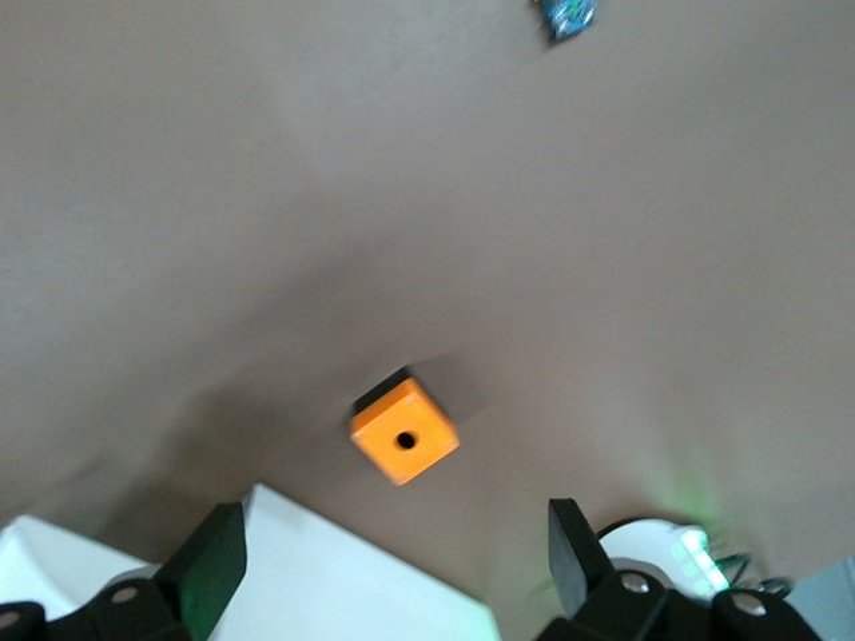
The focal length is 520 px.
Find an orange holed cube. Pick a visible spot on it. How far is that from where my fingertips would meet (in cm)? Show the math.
Where the fingertips would meet: pixel (396, 510), depth ≈ 16.4 cm
Orange holed cube: pixel (398, 428), depth ≈ 49.3 cm
Ahead = object depth - fingertip depth = 49.3 - 16.4 = 32.9 cm
Right of the fingertips ≈ -1.9 cm
Down from the fingertips ≈ 4.1 cm
Straight-line distance = √(ahead² + right² + down²) = √(32.9² + (-1.9)² + 4.1²) = 33.2 cm
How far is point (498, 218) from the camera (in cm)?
49.9
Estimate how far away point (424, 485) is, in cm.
59.7
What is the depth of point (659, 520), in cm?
65.8
